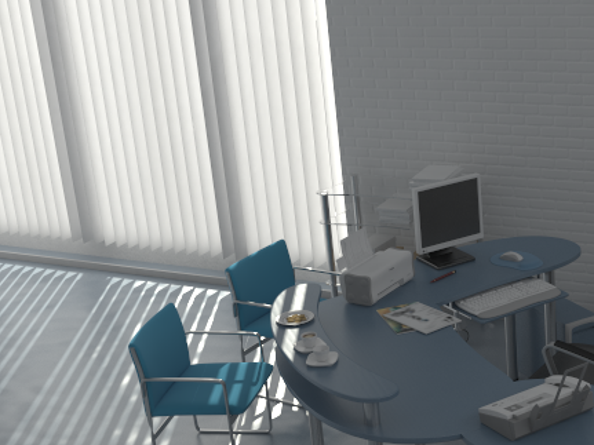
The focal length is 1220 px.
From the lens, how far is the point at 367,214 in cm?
709

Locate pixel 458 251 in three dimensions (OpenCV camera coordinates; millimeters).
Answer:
(799, 143, 6015)

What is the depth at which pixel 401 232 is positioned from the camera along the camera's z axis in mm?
7309

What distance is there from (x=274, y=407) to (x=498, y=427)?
89.2 inches

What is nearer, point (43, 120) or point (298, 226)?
point (298, 226)

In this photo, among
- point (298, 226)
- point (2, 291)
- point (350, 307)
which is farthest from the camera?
point (2, 291)

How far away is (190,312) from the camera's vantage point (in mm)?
7748

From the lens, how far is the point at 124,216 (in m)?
8.51

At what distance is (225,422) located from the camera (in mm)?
6243

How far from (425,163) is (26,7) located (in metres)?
3.09

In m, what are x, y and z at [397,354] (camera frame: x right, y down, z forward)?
(0.41, 0.54, 4.98)

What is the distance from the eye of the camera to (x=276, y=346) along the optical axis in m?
5.20

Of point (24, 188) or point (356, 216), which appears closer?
point (356, 216)

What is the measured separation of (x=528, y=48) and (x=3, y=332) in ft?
12.1

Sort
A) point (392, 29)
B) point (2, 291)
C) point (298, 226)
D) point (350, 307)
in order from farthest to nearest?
1. point (2, 291)
2. point (298, 226)
3. point (392, 29)
4. point (350, 307)

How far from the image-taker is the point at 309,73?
7352 mm

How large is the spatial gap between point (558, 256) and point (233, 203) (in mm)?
2752

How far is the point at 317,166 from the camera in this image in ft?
24.7

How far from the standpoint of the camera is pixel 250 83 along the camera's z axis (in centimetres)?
772

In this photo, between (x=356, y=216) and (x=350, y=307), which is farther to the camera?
(x=356, y=216)

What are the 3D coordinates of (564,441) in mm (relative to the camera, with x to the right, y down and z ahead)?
(922, 757, 4144)

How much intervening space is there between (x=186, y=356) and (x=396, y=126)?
1.98 meters

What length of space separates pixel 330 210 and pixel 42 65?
2286 mm
